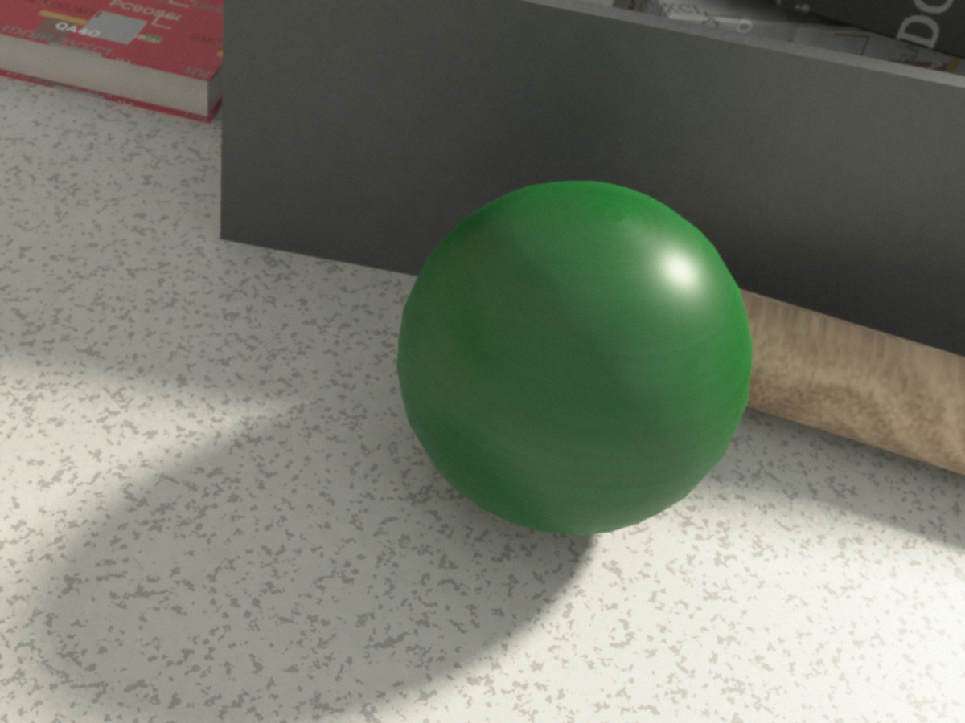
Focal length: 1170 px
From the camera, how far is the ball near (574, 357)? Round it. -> approximately 7 in
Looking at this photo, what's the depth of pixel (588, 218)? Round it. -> approximately 8 in
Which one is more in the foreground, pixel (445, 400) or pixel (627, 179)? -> pixel (445, 400)
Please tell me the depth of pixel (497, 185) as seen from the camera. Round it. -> approximately 11 in
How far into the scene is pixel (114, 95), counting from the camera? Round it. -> approximately 13 in
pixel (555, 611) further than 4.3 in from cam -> yes
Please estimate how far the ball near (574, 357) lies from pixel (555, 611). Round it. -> approximately 2 in
